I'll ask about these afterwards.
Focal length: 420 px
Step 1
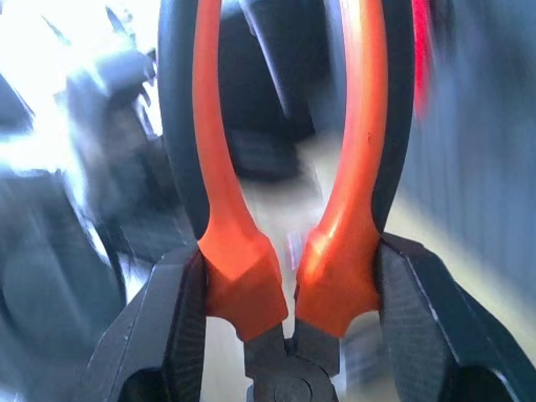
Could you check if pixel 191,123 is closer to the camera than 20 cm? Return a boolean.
true
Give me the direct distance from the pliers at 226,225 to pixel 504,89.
about 25.8 cm
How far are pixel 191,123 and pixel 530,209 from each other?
about 29.9 cm
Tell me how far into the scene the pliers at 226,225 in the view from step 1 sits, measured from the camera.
about 8.3 cm
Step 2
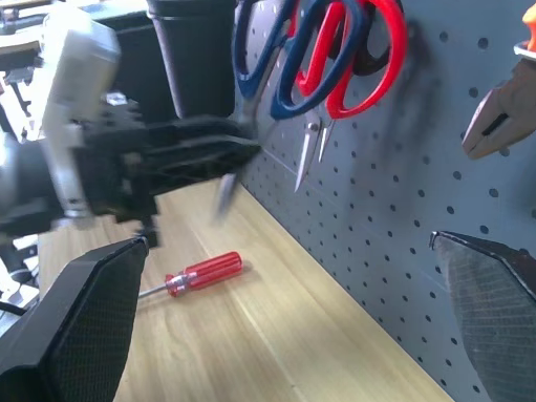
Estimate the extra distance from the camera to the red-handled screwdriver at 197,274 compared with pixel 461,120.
about 20.2 cm
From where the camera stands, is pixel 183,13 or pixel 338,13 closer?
pixel 338,13
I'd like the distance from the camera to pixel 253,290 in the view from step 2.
about 41.7 cm
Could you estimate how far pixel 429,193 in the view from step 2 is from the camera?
about 26.4 cm
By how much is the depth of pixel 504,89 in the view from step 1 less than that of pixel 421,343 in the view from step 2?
5.3 cm
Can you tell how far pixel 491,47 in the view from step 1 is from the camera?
about 26.4 cm
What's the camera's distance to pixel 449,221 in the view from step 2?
about 25.7 cm
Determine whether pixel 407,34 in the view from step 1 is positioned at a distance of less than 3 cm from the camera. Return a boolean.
false
